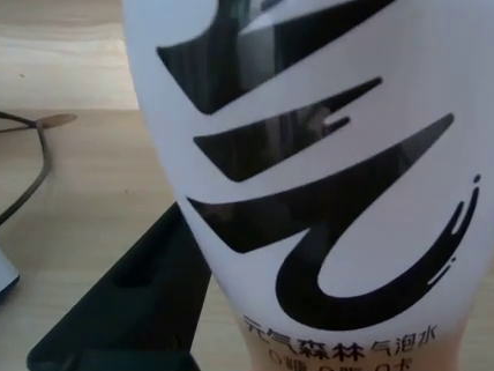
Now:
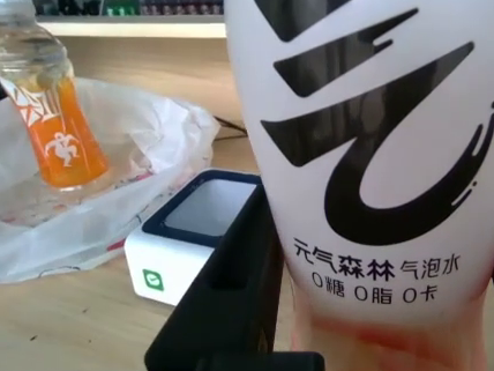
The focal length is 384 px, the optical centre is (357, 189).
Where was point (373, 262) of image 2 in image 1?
moved
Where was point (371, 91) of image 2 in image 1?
moved
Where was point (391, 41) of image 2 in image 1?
moved
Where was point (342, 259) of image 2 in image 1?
moved
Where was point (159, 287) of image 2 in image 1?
out of view
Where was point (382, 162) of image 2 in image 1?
moved
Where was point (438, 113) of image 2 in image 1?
moved
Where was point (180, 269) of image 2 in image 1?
out of view
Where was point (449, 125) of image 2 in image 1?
moved
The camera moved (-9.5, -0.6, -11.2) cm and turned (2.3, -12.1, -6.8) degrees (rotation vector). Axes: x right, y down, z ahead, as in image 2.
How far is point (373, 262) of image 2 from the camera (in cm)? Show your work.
Same point in image 1: it moved, so can't triangulate
Depth ≈ 8.2 cm
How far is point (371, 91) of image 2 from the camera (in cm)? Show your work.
Same point in image 1: it moved, so can't triangulate
Depth ≈ 6.3 cm
